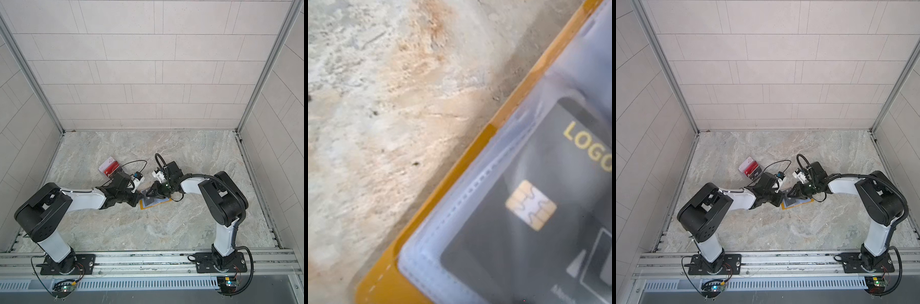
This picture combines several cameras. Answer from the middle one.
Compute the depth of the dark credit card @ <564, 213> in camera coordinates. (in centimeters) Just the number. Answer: 9.2
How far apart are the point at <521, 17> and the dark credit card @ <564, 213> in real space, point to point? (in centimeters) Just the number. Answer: 6.6
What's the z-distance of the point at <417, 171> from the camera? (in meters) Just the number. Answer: 0.108
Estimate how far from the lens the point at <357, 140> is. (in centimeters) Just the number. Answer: 10.8
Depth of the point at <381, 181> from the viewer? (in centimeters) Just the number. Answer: 10.7
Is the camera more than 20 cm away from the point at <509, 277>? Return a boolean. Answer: false
